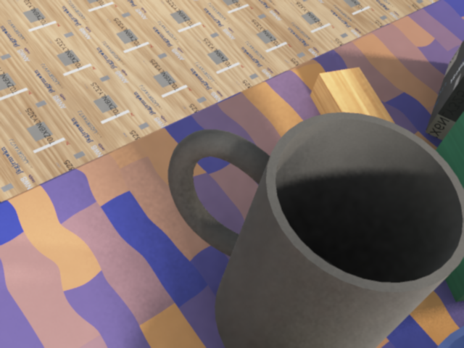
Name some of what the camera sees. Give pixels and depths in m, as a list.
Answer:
- mug (343, 214): 0.268 m

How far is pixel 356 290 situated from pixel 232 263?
67 mm

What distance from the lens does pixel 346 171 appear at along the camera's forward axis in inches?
9.73

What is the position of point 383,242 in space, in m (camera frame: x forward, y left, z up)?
(0.259, -0.061, -0.027)

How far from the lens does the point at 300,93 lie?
359 mm

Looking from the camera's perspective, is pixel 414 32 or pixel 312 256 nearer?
pixel 312 256

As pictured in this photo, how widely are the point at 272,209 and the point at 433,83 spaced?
22.8 cm

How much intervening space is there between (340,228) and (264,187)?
0.083m

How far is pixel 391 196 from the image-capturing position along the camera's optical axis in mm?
244

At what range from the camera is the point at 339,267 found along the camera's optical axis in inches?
11.49

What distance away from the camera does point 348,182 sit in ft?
0.826

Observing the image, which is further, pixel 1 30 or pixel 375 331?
pixel 1 30

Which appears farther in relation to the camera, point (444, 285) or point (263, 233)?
point (444, 285)

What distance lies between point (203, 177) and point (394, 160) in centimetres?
10.8

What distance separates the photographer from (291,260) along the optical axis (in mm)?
194

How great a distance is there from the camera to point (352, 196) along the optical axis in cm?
25.7

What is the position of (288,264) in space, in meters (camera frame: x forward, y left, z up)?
(0.196, -0.017, -0.027)

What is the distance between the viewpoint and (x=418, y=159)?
0.740 feet
